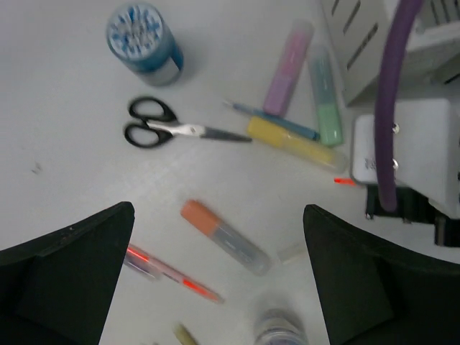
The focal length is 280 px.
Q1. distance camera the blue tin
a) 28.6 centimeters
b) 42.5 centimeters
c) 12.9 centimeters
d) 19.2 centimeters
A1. a) 28.6 centimeters

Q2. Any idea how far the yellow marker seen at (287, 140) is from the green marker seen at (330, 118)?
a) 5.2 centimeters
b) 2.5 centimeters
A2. a) 5.2 centimeters

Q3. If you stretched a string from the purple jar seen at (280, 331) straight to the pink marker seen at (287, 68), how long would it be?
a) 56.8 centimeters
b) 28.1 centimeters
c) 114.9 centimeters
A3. b) 28.1 centimeters

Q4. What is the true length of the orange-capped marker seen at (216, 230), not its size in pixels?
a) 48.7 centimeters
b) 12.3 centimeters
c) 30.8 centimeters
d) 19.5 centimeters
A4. b) 12.3 centimeters

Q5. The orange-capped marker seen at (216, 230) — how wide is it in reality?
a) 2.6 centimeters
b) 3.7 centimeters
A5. a) 2.6 centimeters

